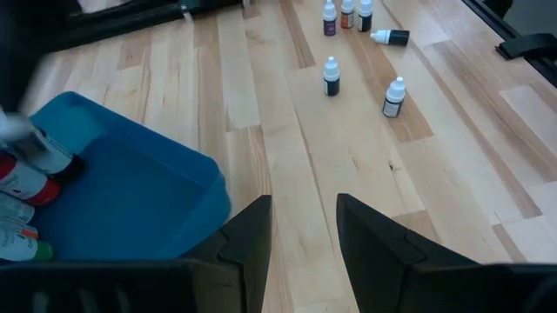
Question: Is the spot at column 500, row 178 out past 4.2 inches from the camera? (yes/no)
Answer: Yes

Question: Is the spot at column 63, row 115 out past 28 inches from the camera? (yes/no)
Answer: No

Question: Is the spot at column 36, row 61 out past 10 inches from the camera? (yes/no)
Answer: No

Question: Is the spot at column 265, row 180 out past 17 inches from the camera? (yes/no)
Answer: No

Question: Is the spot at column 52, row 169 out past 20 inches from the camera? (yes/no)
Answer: No

